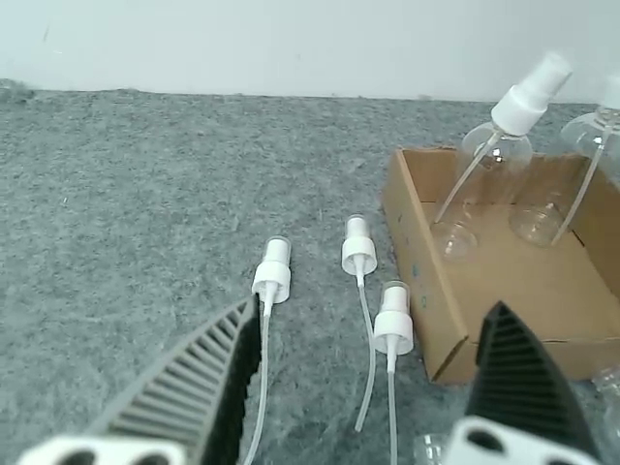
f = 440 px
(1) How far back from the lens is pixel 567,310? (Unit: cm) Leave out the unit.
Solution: 34.8
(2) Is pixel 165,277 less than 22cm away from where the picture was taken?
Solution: No.
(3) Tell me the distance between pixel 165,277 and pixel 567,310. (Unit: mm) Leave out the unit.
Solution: 318
